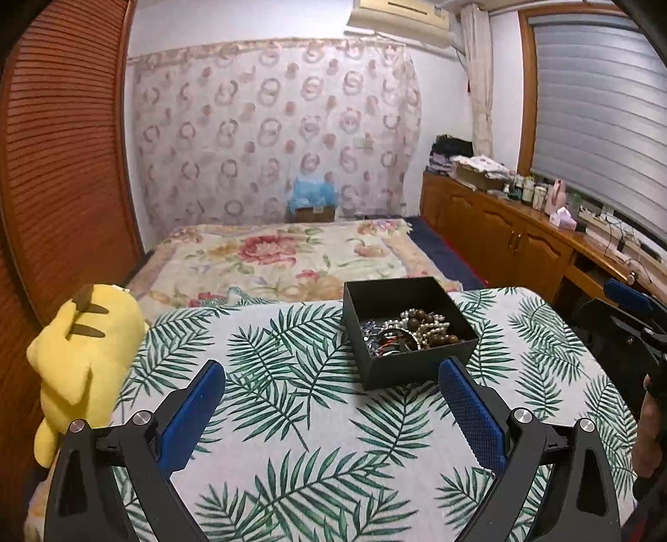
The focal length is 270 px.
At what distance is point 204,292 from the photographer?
86.6 cm

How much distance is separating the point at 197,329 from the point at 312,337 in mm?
160

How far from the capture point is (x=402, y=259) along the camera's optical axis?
1141 mm

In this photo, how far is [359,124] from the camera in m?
1.876

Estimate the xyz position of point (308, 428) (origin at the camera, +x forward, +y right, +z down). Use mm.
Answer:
(220, -24, 148)

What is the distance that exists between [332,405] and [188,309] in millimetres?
259

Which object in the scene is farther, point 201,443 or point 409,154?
point 409,154

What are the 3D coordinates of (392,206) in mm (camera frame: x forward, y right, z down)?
(2232, 505, -559)

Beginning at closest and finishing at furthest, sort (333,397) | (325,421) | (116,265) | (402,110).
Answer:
(325,421)
(333,397)
(116,265)
(402,110)

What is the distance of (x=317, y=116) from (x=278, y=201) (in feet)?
2.435

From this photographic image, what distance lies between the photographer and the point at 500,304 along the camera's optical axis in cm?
38.9

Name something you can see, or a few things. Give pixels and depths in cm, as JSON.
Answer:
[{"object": "leaf-print cloth", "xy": [288, 425], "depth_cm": 22.2}, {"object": "black box", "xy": [409, 333], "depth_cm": 28.6}]

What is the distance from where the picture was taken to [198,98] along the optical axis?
150.2 centimetres

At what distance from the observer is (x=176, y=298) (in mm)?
796

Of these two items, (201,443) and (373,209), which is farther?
(373,209)

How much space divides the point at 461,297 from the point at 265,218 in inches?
75.41

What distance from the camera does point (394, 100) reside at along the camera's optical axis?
1.810m

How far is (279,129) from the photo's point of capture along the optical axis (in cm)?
179.4
